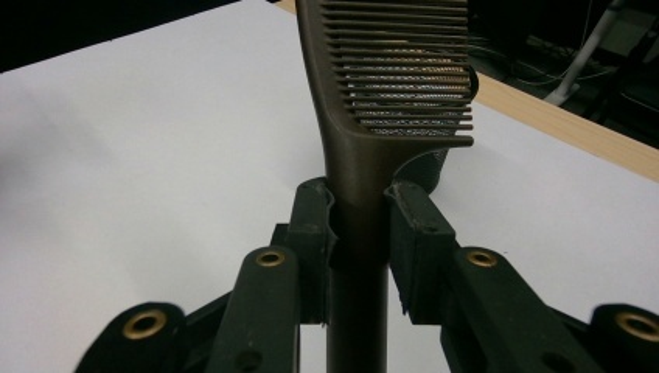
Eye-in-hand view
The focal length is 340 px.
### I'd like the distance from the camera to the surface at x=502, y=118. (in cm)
36

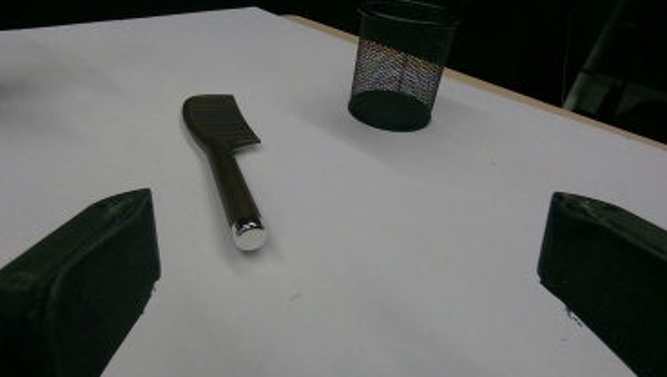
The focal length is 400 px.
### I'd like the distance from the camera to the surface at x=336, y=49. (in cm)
55

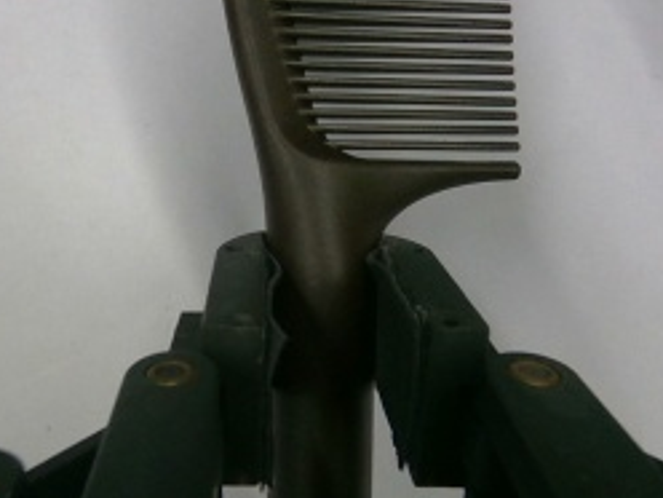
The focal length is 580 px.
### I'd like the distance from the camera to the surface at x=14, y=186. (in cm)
14

